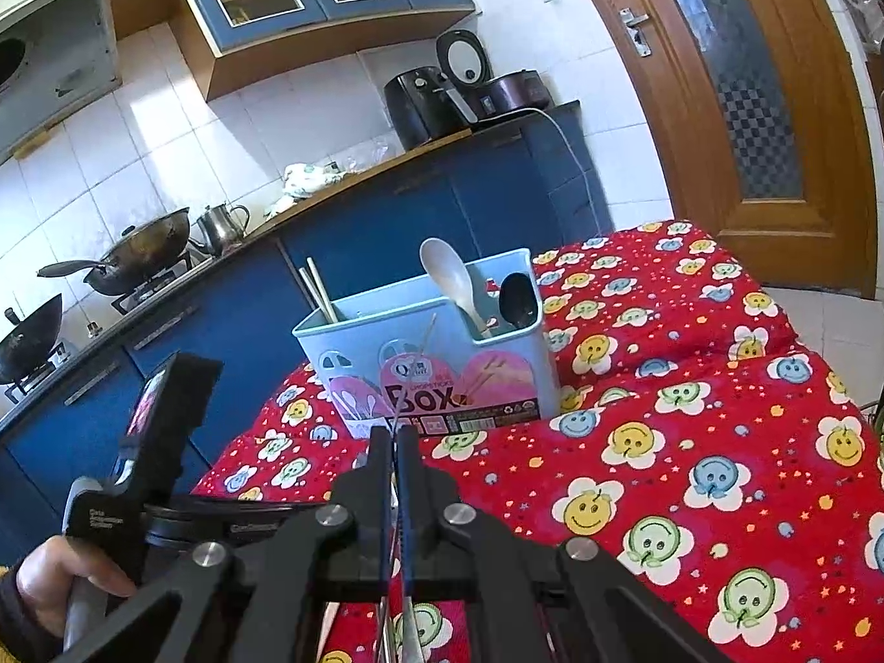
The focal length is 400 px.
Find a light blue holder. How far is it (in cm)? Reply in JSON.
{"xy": [469, 384], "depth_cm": 27.2}
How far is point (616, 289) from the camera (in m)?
0.35
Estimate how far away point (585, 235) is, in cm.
130.1
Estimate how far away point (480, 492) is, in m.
0.23
